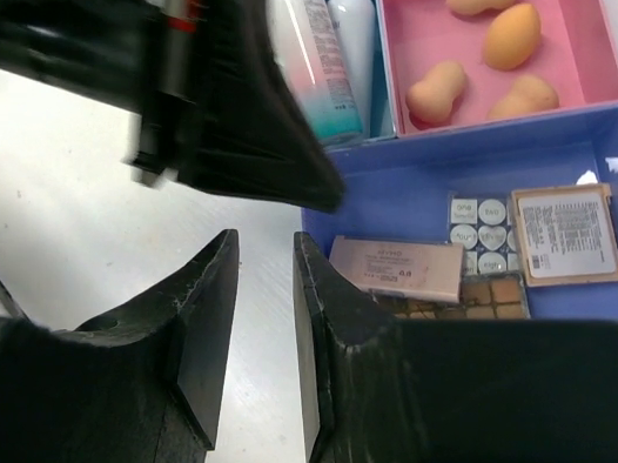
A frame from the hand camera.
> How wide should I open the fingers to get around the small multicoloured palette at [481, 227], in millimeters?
Roughly 46 millimeters.
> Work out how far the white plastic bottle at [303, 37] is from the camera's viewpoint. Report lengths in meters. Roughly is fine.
Roughly 0.34 meters.
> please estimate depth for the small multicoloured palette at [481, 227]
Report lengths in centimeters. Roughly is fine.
Roughly 36 centimeters.
